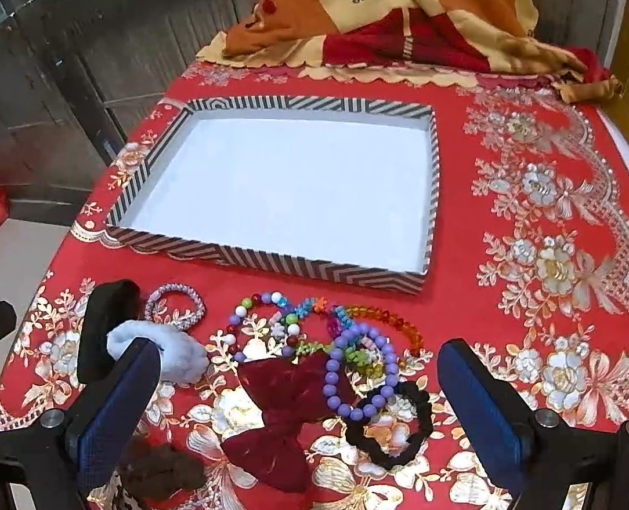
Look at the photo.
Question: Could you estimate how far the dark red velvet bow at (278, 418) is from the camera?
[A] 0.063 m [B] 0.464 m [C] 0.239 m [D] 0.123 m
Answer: C

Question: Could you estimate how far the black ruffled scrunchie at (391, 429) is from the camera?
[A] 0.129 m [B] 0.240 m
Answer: B

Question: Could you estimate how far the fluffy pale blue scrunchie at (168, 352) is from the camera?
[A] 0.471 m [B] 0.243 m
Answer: B

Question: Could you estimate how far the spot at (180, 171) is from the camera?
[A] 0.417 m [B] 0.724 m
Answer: A

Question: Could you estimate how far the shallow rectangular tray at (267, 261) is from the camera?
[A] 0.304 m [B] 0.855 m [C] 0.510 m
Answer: A

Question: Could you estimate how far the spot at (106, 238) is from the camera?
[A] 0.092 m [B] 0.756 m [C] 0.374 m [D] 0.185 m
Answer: C

